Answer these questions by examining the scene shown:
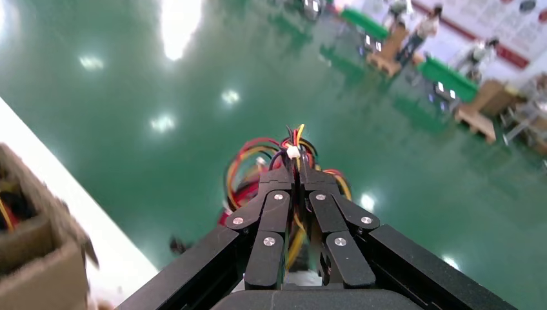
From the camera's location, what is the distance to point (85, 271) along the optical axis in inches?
17.46
